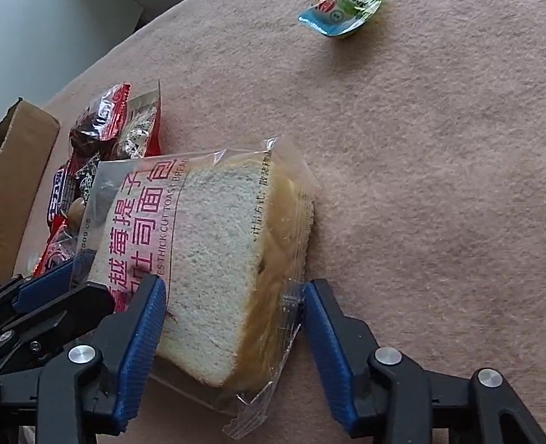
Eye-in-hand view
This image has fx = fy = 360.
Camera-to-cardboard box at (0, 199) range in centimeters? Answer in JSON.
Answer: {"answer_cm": 30.7}
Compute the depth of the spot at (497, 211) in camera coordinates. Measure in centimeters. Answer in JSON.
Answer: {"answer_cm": 9.9}
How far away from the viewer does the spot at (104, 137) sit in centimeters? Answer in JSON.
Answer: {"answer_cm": 23.2}
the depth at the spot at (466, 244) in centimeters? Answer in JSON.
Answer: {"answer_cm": 10.2}
